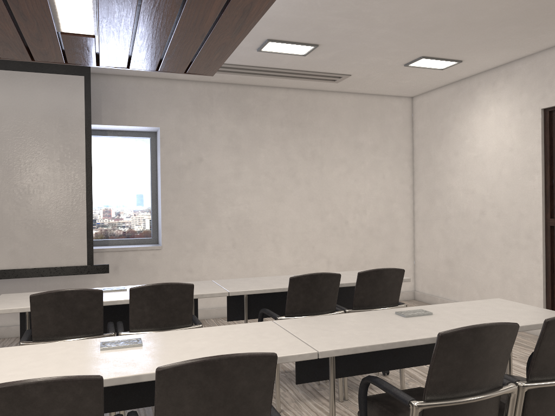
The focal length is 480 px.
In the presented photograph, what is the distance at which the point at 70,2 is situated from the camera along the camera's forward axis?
8.36 feet

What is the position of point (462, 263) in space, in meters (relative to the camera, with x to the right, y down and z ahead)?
(2.32, 0.70, 6.05)

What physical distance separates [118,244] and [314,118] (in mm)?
3001

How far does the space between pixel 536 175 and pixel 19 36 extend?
4.79 meters

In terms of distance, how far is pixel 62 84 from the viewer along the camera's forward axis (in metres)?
4.81

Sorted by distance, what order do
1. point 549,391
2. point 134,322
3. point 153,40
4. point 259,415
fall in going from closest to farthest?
1. point 259,415
2. point 549,391
3. point 134,322
4. point 153,40

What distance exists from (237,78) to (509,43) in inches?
117

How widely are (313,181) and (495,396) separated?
15.4 feet

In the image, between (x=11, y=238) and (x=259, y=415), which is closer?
(x=259, y=415)

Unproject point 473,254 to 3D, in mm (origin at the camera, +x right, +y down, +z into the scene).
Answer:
(2393, 562, 5853)

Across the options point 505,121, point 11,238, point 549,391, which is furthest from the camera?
point 505,121

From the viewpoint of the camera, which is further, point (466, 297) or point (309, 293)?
point (466, 297)

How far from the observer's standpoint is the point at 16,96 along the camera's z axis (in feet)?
15.3

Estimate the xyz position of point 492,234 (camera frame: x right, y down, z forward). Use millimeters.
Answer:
(2490, 302, 5570)

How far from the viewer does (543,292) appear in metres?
4.94

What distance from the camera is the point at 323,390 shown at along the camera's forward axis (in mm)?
3580

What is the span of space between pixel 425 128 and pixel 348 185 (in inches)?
52.9

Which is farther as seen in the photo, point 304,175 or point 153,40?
point 304,175

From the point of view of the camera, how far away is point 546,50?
4.86 m

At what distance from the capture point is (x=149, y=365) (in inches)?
71.9

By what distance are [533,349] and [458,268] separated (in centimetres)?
169

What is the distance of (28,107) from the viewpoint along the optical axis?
185 inches

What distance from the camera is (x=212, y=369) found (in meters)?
1.43
